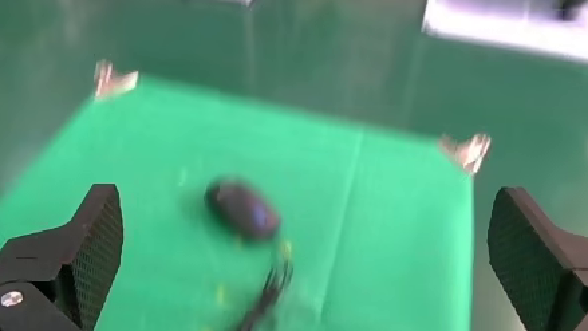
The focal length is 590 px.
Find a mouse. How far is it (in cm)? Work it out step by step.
Location: (243, 211)
Edges: (227, 225), (257, 193)
Apparent size = √((257 − 227)² + (225 − 193)²) = 44 px
True size ≈ 5.4 cm
Depth = focal length × true size / apparent size = 590 × 5.4 / 44 = 72.4 cm
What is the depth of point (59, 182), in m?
0.73
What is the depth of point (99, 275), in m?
0.14
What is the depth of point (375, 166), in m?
0.80
